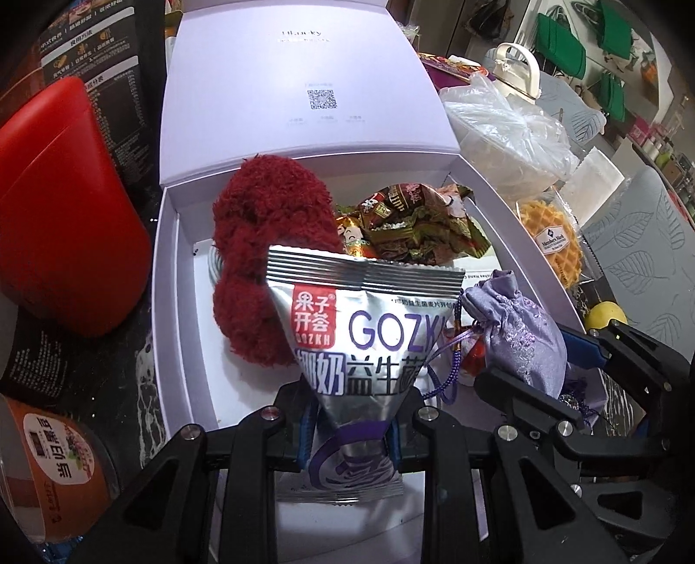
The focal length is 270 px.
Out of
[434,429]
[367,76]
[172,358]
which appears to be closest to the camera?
[434,429]

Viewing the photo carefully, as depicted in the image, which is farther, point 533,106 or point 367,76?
point 533,106

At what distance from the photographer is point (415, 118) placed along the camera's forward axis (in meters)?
0.169

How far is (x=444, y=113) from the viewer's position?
0.584 feet

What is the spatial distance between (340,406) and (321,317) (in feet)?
0.085

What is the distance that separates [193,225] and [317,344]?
0.138 metres

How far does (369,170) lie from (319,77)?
0.084m

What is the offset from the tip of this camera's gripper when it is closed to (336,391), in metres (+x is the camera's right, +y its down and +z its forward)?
(-0.002, -0.008, -0.060)

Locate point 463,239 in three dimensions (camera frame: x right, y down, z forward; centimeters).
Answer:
(6.3, -2.9, 13.0)

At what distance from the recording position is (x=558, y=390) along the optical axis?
0.085 m

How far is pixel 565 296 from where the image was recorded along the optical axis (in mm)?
130

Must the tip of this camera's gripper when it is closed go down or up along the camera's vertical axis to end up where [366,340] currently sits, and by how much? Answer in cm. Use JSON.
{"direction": "up", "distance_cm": 2.2}

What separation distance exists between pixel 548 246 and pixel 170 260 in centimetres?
26.8

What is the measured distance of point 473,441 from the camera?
0.220ft

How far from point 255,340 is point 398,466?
0.069 metres

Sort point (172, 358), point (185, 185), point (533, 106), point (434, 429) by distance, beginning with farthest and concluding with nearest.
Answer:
point (533, 106), point (185, 185), point (172, 358), point (434, 429)

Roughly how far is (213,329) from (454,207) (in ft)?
0.498

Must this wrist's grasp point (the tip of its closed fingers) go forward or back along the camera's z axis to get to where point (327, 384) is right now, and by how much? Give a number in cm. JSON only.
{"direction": "back", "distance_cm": 5.9}

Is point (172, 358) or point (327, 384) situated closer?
point (327, 384)

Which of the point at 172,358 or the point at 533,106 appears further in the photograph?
the point at 533,106

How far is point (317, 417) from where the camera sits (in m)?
0.084

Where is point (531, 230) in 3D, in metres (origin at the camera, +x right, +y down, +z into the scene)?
(0.154, -0.052, 0.178)

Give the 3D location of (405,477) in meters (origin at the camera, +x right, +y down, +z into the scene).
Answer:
(0.033, 0.100, 0.118)

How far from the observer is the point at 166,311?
0.329 ft

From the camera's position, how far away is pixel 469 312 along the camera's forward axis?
0.365 ft

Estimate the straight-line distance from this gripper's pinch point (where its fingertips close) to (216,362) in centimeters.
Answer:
7.3

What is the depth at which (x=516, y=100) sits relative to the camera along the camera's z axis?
0.184 meters
